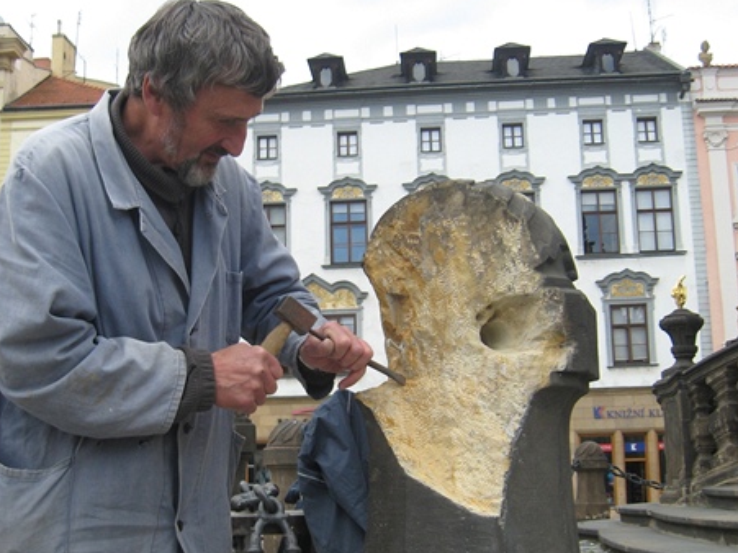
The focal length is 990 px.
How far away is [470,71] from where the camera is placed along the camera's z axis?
101 ft

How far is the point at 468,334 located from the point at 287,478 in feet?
13.1

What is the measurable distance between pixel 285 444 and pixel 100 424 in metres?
5.17

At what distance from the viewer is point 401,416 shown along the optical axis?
284 cm

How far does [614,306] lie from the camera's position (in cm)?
2738

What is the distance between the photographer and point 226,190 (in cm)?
216

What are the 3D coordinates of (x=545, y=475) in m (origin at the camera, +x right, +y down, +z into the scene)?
(0.48, 0.54, 2.70)

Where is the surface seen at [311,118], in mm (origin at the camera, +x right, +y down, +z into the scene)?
(-1686, -4645, 29106)

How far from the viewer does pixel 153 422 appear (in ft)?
5.44

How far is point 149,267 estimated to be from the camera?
183cm

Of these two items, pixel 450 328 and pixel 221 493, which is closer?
pixel 221 493

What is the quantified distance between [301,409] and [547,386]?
24097 millimetres

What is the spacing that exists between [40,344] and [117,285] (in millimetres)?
212

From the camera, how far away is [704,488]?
758cm

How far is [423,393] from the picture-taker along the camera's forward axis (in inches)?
114

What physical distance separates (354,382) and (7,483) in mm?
862

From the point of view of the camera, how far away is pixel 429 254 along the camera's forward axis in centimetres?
303

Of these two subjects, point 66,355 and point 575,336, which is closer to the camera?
point 66,355

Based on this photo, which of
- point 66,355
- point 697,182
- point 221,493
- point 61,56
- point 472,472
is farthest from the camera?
point 61,56

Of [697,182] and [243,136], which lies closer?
[243,136]

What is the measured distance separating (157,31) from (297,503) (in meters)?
1.94

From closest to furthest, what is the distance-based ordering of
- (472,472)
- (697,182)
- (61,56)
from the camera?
(472,472)
(697,182)
(61,56)

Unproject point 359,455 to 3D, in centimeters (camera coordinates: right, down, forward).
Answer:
(-3, 53, 293)
